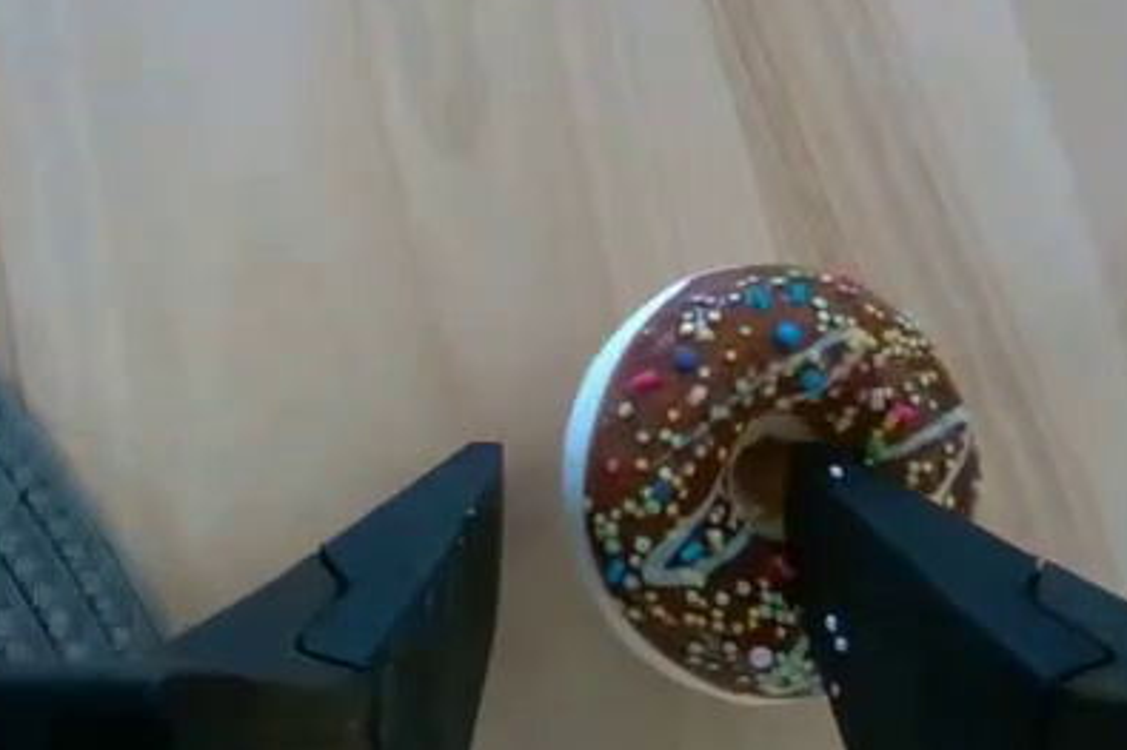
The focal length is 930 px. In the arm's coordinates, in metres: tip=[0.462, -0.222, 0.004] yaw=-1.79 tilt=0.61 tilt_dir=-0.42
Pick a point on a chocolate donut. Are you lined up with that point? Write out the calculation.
Chocolate donut: at (766, 357)
Going straight down, the gripper lands at: (646, 489)
Offset right in the image ≈ 0.010 m
Offset up in the image ≈ 0.012 m
Image right, in the arm's axes = (cos(yaw), sin(yaw)) = (cos(-1.79), sin(-1.79)) = (-0.217, -0.976)
Image up, in the arm's axes = (-sin(yaw), cos(yaw)) = (0.976, -0.217)
Move = offset right × image right + offset up × image up = 0.010 × (-0.217, -0.976) + 0.012 × (0.976, -0.217) = (0.010, -0.012) m
New position = tip + move = (0.462, -0.222) + (0.010, -0.012) = (0.472, -0.234) m
Length of the move = √(0.010² + (-0.012)²) = 0.016 m
Lined up (within 0.02 m)? 0.016 < 0.02, so yes
